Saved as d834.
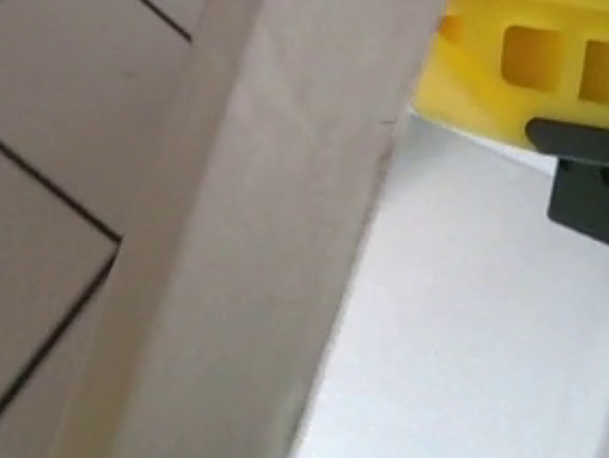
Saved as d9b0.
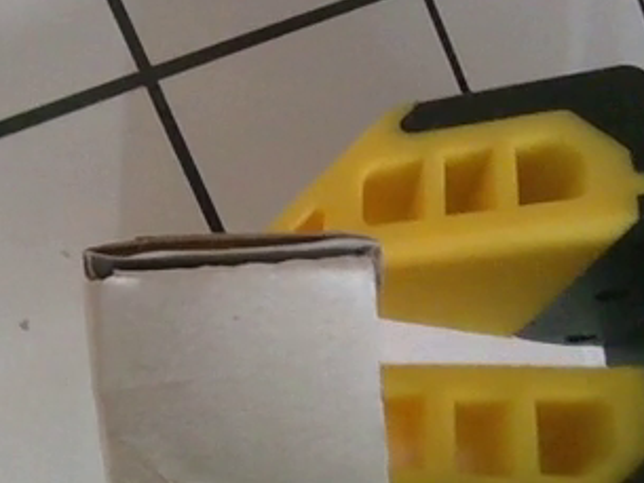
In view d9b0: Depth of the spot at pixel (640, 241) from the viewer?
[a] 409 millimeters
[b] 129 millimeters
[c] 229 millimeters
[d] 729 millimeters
[b] 129 millimeters
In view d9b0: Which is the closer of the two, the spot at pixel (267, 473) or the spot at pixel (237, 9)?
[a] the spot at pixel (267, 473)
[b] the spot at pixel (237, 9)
[a] the spot at pixel (267, 473)
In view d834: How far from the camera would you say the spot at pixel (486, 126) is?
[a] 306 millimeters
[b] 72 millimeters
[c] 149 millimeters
[c] 149 millimeters
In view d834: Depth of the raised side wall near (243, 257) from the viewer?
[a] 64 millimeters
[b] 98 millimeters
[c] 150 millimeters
[b] 98 millimeters
